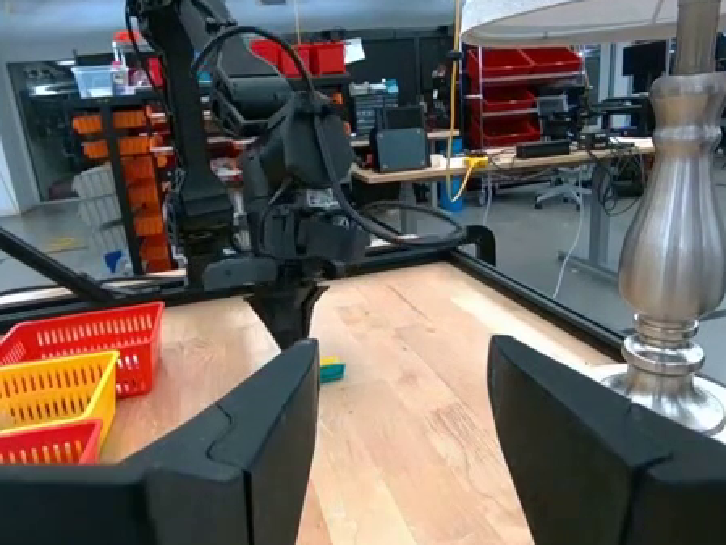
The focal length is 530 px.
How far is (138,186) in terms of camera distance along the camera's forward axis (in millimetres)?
2576

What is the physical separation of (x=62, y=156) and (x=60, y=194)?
37.8 centimetres

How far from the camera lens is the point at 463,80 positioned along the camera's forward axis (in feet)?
14.537

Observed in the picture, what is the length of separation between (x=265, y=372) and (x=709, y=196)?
29.7cm

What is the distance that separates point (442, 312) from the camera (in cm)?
60.9

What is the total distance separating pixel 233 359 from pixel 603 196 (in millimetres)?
2758

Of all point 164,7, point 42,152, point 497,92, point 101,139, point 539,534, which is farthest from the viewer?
point 42,152

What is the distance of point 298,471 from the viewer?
0.276ft

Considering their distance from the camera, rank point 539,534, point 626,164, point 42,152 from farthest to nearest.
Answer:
point 42,152 > point 626,164 > point 539,534

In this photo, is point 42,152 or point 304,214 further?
point 42,152

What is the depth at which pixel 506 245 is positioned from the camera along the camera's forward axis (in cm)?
367.4

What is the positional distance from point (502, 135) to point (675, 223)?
4476 mm

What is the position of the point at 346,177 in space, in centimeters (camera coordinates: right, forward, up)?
(-1.4, 43.5, 7.9)

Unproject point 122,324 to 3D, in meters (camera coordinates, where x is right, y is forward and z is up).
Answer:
(-0.256, 0.547, -0.055)

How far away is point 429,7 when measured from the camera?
503.7 centimetres

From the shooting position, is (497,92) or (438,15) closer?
(497,92)

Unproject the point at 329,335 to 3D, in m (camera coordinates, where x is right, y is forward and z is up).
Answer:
(-0.037, 0.569, -0.069)

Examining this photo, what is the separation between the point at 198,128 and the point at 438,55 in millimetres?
4658

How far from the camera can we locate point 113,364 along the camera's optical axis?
16.51 inches

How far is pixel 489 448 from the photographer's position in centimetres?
37.1

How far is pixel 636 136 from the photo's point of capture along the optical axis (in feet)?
9.406

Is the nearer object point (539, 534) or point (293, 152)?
point (539, 534)
